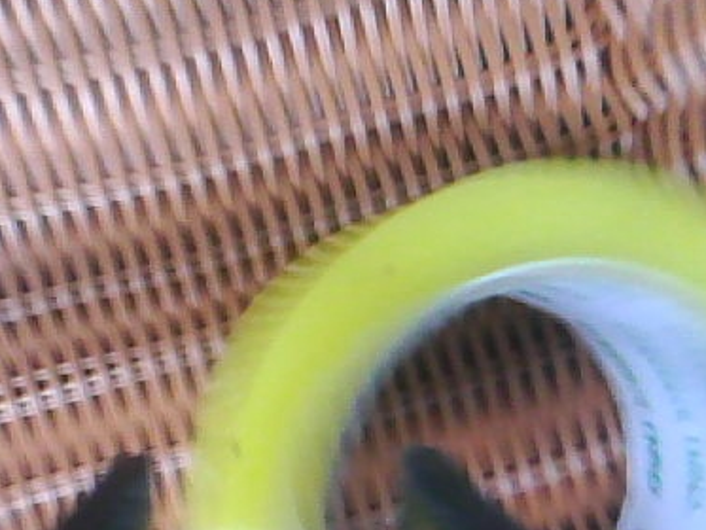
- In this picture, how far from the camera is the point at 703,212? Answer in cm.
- 15.8 cm
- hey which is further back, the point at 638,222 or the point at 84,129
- The point at 84,129
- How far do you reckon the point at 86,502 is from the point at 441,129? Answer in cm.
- 12.7 cm
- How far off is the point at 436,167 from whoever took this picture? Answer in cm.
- 20.0 cm
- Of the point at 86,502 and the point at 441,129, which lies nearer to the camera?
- The point at 86,502
